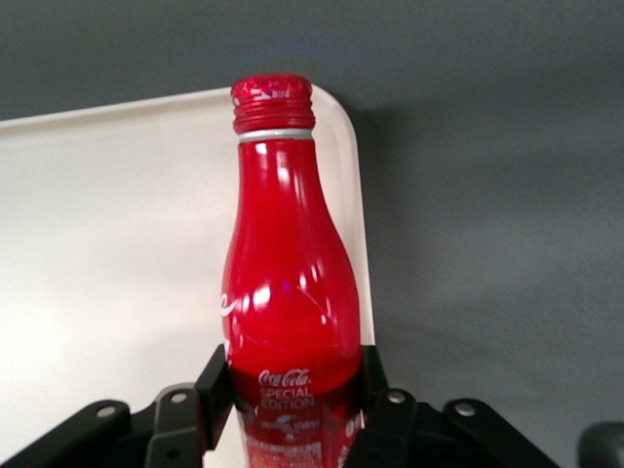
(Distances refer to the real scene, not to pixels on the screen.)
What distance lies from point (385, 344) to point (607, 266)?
118 millimetres

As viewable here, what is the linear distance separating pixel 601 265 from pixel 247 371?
18.0cm

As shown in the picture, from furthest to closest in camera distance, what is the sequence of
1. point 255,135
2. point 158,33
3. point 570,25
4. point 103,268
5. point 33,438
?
point 33,438
point 103,268
point 158,33
point 570,25
point 255,135

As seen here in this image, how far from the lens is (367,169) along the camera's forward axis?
0.632ft

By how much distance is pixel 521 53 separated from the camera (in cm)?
17.7

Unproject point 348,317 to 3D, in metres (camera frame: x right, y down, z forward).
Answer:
(0.011, 0.027, 0.124)

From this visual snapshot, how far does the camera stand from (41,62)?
0.203 m

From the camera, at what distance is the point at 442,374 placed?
0.670 feet

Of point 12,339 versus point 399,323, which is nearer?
point 399,323

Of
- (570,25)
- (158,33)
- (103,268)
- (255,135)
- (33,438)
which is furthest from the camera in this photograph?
(33,438)

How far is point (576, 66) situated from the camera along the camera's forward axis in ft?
0.574

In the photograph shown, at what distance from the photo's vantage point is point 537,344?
196 mm

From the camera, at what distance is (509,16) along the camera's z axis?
175mm

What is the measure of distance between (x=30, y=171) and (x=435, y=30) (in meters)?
0.232

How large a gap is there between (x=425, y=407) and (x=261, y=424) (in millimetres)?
54

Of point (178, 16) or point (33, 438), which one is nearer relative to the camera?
point (178, 16)

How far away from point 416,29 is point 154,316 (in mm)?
208

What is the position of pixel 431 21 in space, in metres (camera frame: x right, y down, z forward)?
(0.055, -0.102, 0.179)

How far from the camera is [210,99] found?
0.193 meters

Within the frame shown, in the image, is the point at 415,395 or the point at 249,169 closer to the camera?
the point at 249,169

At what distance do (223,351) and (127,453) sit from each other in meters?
0.049

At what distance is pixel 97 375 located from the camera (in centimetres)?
22.8

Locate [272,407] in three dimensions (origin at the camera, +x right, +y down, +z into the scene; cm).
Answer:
(-1.4, 5.6, 12.1)
